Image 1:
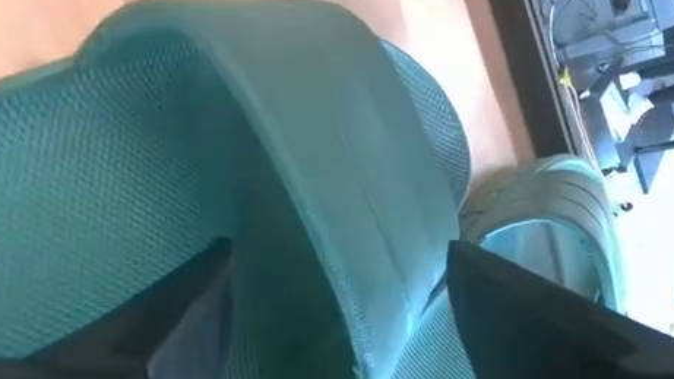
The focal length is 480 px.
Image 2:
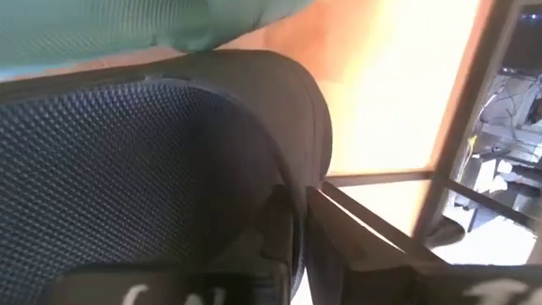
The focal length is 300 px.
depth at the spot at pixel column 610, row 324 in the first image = 7 centimetres
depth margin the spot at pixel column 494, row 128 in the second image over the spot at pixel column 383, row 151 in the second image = 229 centimetres
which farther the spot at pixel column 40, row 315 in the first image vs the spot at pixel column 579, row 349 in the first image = the spot at pixel column 40, row 315 in the first image
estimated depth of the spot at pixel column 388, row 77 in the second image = 26 centimetres
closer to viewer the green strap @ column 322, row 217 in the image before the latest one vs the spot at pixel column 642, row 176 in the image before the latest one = the green strap @ column 322, row 217 in the image before the latest one
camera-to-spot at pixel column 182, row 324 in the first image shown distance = 7 centimetres
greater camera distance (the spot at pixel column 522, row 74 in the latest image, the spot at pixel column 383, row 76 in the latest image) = the spot at pixel column 522, row 74 in the latest image
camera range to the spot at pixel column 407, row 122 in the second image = 30 centimetres
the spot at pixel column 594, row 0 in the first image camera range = 262 centimetres
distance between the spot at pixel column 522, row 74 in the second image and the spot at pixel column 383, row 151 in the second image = 264 centimetres
